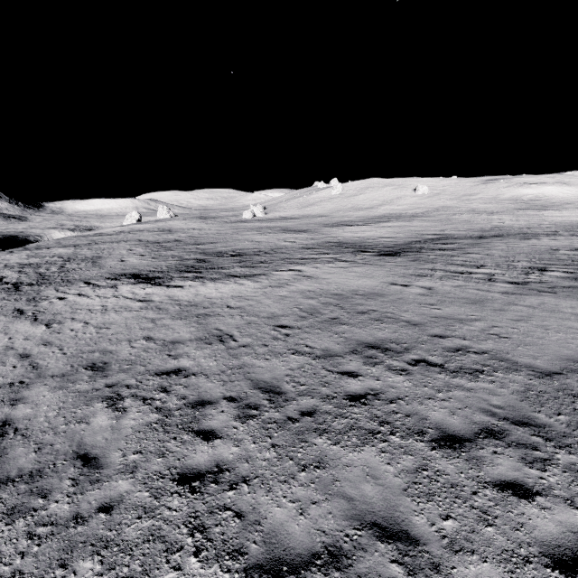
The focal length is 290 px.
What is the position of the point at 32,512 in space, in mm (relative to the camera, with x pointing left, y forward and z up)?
(4383, 4930, -3813)

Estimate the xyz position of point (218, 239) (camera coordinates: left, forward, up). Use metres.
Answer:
(10.21, 41.62, 7.09)

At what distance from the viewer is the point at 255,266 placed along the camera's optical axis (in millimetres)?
22984

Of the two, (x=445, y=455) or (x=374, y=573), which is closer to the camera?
(x=374, y=573)

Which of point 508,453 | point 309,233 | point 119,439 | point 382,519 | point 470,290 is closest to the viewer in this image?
point 382,519

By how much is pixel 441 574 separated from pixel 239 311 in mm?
11103

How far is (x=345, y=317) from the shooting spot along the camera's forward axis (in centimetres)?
1230

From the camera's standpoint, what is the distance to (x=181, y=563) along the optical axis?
4.12 metres

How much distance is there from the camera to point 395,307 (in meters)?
13.1

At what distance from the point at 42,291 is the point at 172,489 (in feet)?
65.4

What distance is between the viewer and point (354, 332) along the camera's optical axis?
10.9m

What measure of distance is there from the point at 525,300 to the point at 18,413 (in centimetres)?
1876

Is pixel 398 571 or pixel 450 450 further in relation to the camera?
pixel 450 450

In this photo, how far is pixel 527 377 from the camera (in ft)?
25.4

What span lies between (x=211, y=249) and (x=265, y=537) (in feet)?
102

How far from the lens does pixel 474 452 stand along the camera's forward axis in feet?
18.5

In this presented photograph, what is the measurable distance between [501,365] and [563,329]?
4154 millimetres

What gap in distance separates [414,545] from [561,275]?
61.9 ft

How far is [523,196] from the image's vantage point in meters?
59.7

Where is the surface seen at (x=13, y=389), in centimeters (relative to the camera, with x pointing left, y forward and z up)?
(805, 843, -294)

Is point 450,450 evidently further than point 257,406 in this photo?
No

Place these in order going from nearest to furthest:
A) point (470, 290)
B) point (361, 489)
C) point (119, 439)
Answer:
point (361, 489) < point (119, 439) < point (470, 290)

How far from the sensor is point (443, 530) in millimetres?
4348
